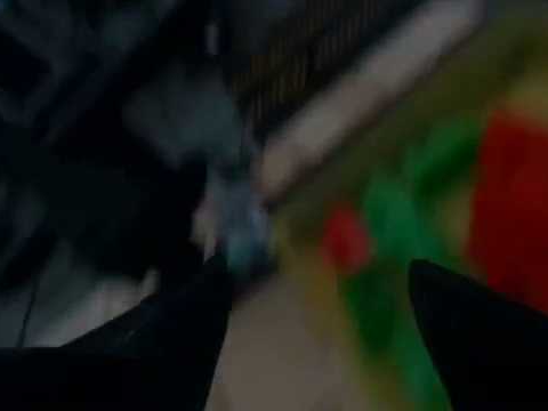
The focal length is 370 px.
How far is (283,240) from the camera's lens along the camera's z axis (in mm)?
305

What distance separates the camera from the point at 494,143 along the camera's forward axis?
0.268 m

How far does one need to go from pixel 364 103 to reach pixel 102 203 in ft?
0.935

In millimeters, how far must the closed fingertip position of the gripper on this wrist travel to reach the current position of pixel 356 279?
178

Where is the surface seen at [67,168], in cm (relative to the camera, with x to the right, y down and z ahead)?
(-15.2, -2.7, 27.9)

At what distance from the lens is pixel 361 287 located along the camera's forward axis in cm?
27.2

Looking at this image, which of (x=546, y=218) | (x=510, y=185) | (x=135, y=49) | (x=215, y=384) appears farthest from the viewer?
(x=135, y=49)

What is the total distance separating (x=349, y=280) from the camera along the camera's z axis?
0.278 metres

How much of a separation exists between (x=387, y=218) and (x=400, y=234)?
17mm

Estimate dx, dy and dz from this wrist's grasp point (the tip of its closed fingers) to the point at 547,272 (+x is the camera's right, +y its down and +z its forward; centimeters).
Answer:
(14.0, 1.9, 9.3)

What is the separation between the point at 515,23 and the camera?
0.279 metres

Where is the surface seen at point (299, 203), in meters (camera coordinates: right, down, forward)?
(0.022, -0.001, 0.319)

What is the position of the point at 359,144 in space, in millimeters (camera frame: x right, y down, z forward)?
(72, -51, 310)

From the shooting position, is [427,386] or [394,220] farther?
[394,220]

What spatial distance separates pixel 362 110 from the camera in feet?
1.329

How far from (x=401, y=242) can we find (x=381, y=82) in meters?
0.217

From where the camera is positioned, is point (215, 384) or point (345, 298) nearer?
point (345, 298)

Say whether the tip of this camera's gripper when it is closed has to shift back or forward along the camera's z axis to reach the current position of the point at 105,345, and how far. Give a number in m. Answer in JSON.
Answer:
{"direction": "back", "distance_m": 0.050}

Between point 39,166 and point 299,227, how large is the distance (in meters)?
0.204

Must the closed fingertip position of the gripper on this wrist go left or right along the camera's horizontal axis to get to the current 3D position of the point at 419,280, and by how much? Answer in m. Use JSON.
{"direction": "right", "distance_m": 0.024}

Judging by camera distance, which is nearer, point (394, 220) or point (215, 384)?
point (394, 220)

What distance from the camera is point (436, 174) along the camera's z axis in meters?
0.290

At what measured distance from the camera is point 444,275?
0.088 m

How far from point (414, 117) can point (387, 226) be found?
0.099m

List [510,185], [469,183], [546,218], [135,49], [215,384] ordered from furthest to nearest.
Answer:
1. [135,49]
2. [215,384]
3. [469,183]
4. [510,185]
5. [546,218]

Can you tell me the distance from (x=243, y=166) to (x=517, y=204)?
0.310 meters

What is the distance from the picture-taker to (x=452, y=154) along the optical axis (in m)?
0.286
